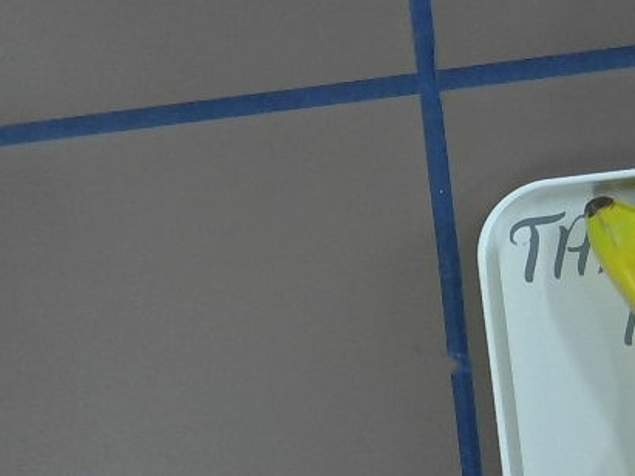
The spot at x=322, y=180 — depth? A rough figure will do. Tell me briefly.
The distance from the camera to the spot at x=322, y=180 is 34 centimetres.
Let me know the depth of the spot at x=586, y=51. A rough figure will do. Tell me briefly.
Relative to the camera, the spot at x=586, y=51 sits at a depth of 33 centimetres.
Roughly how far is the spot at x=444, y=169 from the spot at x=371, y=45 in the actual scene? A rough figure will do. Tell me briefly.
Measured in 3D, the distance from the spot at x=444, y=169 to the spot at x=371, y=45 is 7 centimetres.
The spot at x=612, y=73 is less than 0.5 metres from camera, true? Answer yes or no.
yes
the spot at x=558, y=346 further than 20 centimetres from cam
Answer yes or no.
yes
